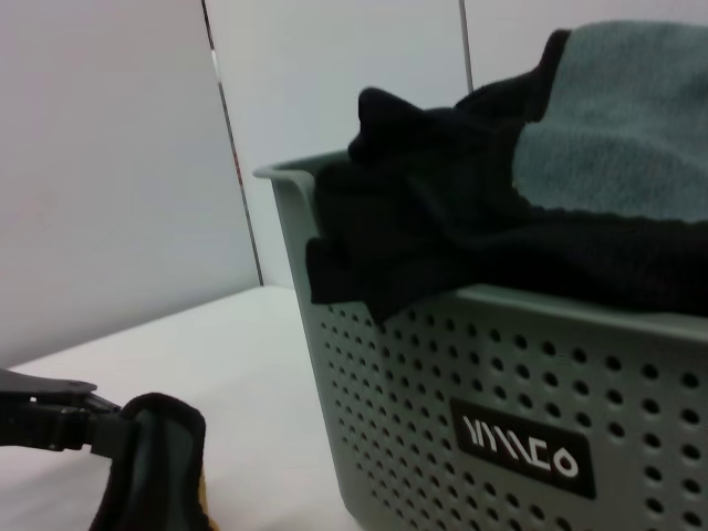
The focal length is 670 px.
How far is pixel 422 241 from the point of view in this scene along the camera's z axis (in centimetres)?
23.2

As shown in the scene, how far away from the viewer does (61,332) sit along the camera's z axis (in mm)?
768

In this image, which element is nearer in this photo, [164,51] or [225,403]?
[225,403]

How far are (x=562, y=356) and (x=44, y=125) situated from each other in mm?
689

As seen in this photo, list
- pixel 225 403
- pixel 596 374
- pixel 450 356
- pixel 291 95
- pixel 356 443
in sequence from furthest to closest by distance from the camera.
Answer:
pixel 291 95 > pixel 225 403 > pixel 356 443 > pixel 450 356 > pixel 596 374

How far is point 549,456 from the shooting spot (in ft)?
0.723

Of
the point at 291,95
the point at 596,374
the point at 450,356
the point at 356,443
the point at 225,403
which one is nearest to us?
the point at 596,374

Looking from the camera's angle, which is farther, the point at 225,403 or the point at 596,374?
the point at 225,403

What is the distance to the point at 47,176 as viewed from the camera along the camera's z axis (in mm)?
740

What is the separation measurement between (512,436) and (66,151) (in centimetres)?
67.0

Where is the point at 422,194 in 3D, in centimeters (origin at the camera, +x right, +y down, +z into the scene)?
(2.1, -2.6, 23.5)

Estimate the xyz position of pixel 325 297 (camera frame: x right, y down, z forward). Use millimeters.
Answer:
(-14, 11, 253)

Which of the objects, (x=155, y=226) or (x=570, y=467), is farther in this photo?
(x=155, y=226)

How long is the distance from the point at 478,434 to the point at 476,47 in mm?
393

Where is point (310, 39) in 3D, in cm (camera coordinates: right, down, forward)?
(-5.4, -24.1, 71.2)

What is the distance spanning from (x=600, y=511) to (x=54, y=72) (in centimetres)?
72.3

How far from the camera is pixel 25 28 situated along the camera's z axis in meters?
0.708

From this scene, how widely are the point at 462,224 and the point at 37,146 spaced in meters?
0.642

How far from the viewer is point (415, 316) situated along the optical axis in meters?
0.265

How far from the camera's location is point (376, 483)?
0.331 m

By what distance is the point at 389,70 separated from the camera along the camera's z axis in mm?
638

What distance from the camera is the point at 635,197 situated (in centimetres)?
22.1

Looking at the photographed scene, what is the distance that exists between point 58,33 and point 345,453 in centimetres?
60.5
